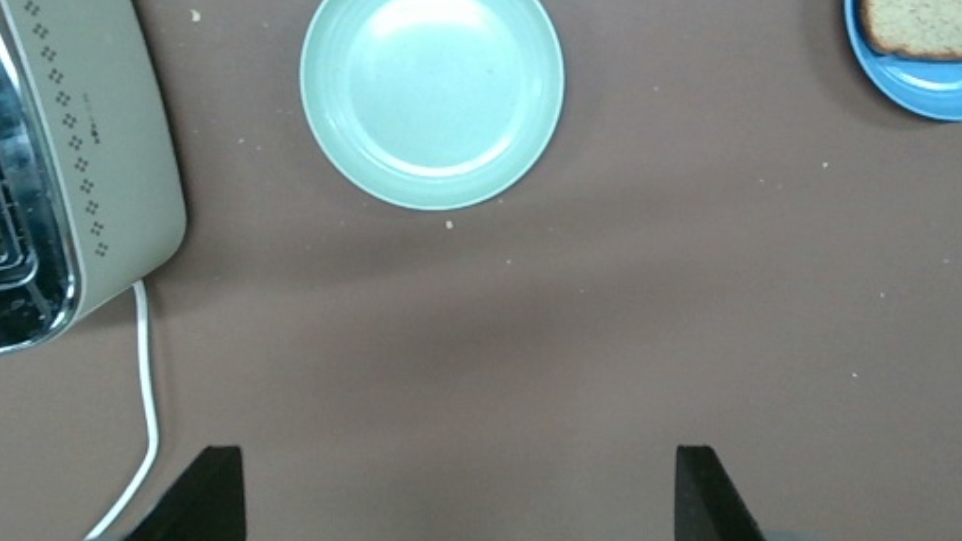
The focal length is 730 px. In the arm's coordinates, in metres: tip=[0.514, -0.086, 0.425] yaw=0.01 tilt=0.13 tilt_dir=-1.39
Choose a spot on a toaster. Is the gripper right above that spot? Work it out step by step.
Toaster: at (38, 174)
Where the gripper would land: (483, 146)
Error right in the image: about -0.244 m
Error up in the image: about 0.018 m (measured in the arm's xy plane; from this camera angle, the point appears below the landing spot)
Image right, in the arm's axes = (cos(yaw), sin(yaw)) = (cos(0.01), sin(0.01)) = (1.000, 0.010)
Image up, in the arm's axes = (-sin(yaw), cos(yaw)) = (-0.010, 1.000)
Move = error right * image right + error up * image up = -0.244 * (1.000, 0.010) + 0.018 * (-0.010, 1.000) = (-0.244, 0.016) m
Target = tip + move = (0.514, -0.086) + (-0.244, 0.016) = (0.270, -0.070) m
Length of the move = sqrt((-0.244)^2 + 0.016^2) = 0.245 m
Lined up (within 0.02 m)? 0.245 >= 0.02, so no
